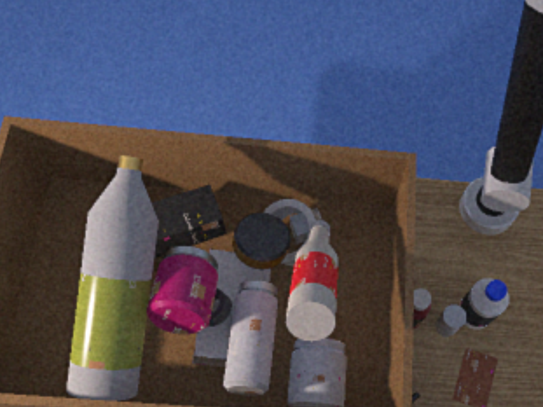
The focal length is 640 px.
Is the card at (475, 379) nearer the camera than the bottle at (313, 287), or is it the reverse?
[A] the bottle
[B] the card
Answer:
A
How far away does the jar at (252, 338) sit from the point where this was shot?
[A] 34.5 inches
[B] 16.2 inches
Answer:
A
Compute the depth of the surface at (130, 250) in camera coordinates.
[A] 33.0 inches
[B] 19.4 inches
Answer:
A
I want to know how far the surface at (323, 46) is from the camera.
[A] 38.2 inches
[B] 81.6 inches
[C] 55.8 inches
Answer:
B
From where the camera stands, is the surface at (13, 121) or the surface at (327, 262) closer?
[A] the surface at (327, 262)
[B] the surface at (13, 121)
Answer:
A
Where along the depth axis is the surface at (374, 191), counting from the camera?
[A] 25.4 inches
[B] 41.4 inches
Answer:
B
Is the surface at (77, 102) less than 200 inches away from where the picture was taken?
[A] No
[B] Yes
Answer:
B
